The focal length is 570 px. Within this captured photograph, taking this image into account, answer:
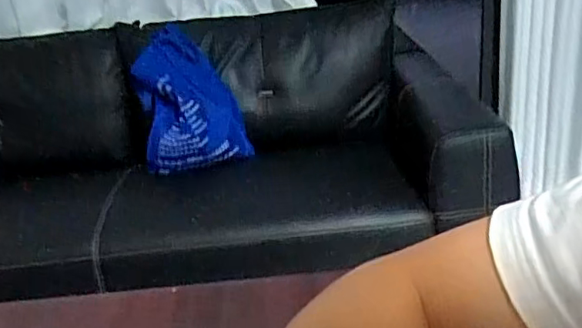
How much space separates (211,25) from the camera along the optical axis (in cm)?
175.2

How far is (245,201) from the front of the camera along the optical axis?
5.658ft

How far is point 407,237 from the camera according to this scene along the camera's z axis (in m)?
1.391

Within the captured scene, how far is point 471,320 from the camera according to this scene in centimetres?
28.7

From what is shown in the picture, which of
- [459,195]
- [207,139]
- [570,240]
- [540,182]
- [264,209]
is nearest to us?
[570,240]

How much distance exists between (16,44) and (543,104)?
1.728 metres

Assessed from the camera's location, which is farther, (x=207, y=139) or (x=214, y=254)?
(x=207, y=139)

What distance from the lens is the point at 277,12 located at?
1.820 metres

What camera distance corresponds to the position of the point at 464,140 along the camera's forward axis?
1313mm

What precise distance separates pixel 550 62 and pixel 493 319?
5.999ft

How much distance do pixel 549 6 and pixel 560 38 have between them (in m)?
0.129

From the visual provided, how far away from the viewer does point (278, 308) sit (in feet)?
1.745

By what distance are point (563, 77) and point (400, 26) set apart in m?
0.576

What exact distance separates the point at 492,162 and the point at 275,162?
25.49 inches

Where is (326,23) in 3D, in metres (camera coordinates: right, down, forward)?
(0.115, -0.461, 1.858)

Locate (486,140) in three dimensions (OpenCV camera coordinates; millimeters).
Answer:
(452, -54, 1313)

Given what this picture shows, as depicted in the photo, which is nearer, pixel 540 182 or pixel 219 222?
pixel 219 222

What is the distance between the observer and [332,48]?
1873 mm

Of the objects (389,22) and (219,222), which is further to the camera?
(389,22)

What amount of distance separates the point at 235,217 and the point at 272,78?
473 mm

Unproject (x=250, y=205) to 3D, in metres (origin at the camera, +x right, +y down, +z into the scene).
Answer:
(-0.124, 0.126, 1.734)

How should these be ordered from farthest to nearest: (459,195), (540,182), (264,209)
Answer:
1. (540,182)
2. (264,209)
3. (459,195)

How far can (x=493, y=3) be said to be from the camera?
82.29 inches
